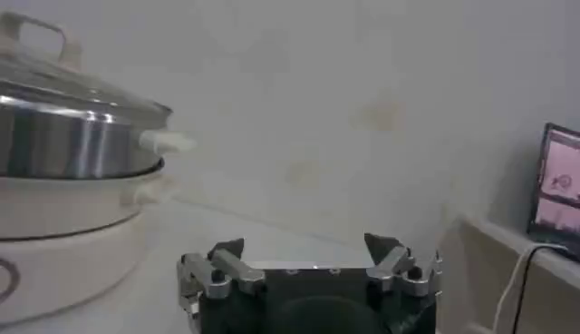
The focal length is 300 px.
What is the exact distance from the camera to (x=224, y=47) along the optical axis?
0.66 m

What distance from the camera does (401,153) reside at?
2.325ft

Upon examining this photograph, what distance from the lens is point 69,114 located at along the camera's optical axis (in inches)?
9.80

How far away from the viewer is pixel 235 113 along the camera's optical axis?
2.244 ft

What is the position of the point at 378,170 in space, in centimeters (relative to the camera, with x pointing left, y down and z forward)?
(-20.8, -0.3, 71.3)

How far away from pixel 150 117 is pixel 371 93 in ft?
1.67

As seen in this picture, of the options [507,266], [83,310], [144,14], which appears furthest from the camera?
[507,266]

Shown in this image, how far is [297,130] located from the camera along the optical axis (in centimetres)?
69.3

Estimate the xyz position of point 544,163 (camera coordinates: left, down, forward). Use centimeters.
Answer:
(-55.8, -1.7, 64.6)

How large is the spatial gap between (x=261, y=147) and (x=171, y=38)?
313 mm

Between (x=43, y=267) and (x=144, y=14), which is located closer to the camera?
(x=43, y=267)

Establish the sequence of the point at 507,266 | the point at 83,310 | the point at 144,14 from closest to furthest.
1. the point at 83,310
2. the point at 144,14
3. the point at 507,266

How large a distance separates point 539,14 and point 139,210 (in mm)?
907

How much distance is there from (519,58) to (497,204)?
0.35 meters

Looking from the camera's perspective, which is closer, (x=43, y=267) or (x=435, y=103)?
(x=43, y=267)

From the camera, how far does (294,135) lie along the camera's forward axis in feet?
2.28

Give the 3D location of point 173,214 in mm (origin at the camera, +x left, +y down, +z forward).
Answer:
(248, 90, 617)

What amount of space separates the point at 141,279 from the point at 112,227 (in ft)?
0.35

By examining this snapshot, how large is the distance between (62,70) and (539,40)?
0.91 m

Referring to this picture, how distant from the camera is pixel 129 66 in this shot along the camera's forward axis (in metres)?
0.66

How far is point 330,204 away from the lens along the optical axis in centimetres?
72.2

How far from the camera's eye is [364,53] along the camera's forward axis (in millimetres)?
670
